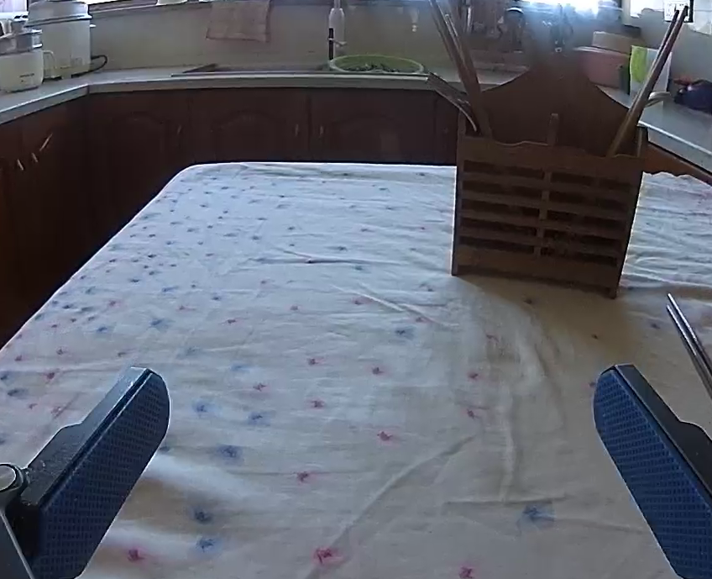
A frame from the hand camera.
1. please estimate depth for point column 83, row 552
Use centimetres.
7.2 centimetres
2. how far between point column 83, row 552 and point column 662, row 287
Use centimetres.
44.8 centimetres
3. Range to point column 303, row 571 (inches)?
7.3 inches
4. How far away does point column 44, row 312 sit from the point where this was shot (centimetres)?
34.2 centimetres
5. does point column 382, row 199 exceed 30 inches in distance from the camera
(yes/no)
No
